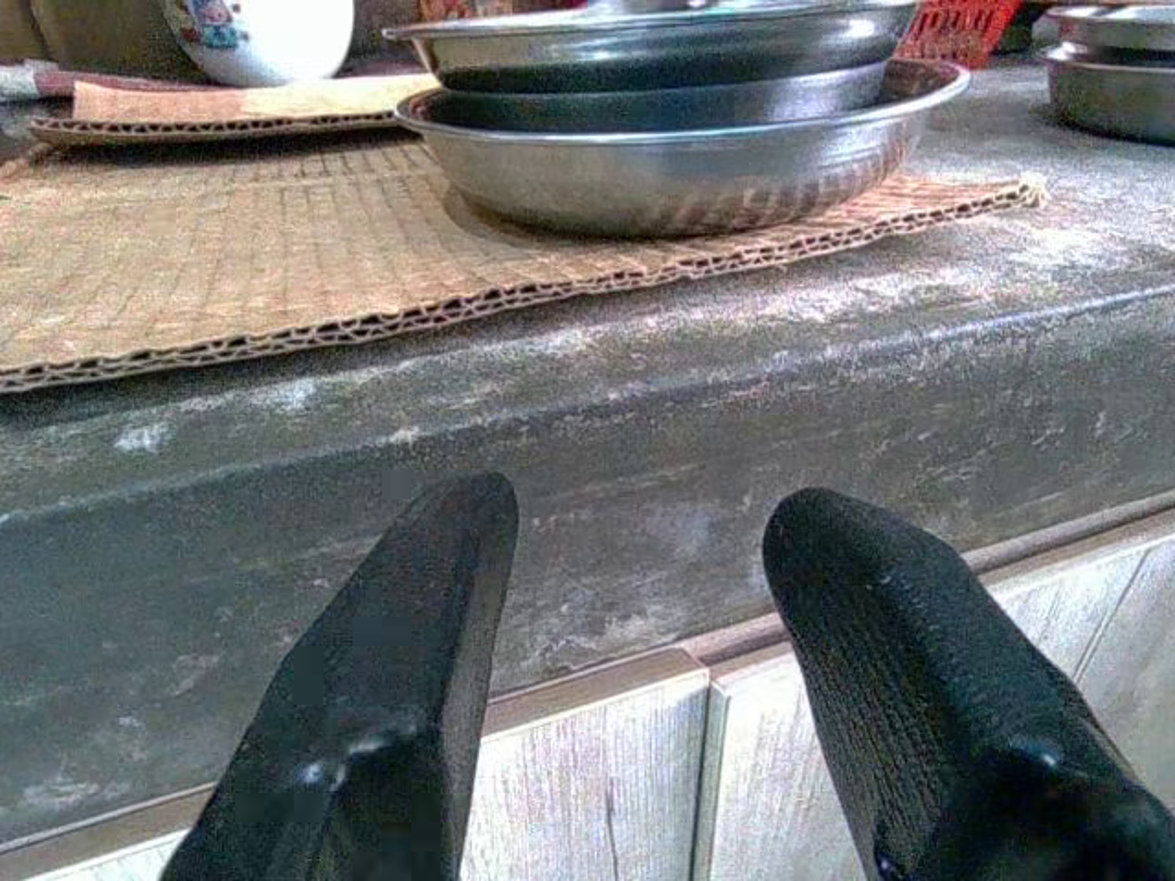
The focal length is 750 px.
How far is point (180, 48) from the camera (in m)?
0.521
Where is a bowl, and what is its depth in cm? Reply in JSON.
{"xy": [720, 178], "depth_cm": 16.4}
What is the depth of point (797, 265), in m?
0.188
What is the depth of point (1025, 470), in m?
0.194
